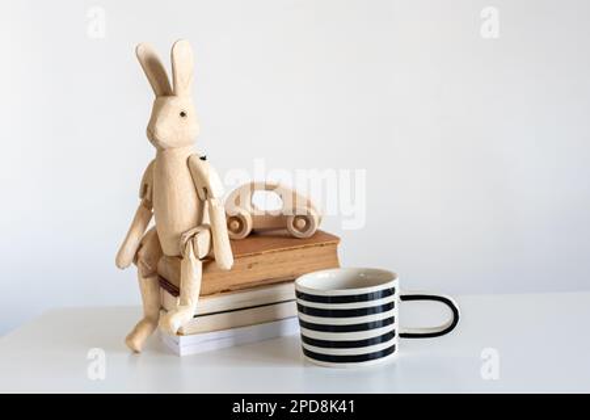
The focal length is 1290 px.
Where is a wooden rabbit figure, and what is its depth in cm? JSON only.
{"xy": [173, 198], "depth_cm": 105.2}
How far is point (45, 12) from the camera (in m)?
1.451
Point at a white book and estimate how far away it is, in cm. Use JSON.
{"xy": [230, 336], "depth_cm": 108.4}
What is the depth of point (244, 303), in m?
1.087
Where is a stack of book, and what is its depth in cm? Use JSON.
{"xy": [248, 290], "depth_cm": 108.6}
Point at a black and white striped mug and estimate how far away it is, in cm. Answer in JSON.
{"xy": [357, 315], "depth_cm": 101.3}
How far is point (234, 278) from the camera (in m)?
1.075
